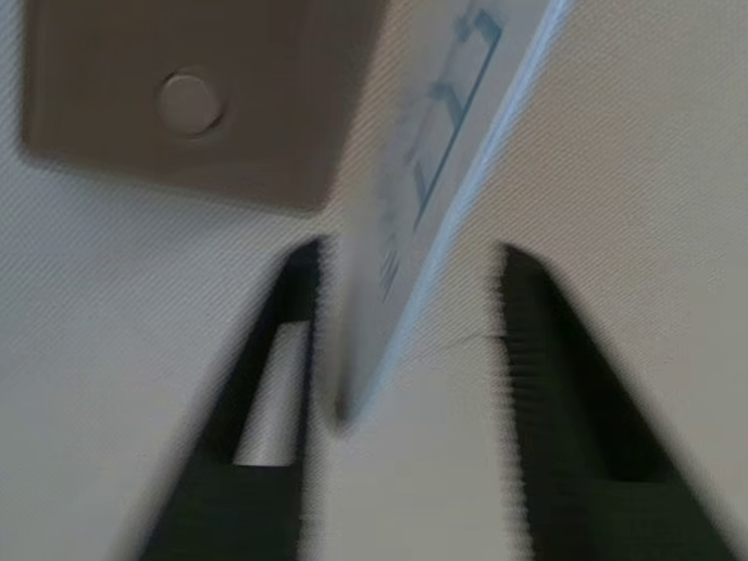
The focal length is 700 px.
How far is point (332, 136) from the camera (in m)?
0.176
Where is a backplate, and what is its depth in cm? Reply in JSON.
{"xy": [190, 55], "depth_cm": 16.0}
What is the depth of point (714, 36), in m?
0.160
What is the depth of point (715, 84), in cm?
16.5
